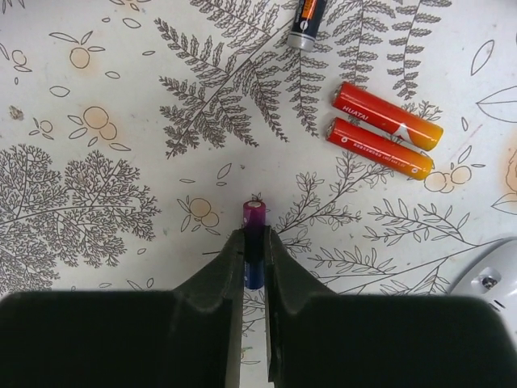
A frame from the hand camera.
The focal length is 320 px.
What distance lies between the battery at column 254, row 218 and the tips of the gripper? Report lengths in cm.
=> Around 1.3 centimeters
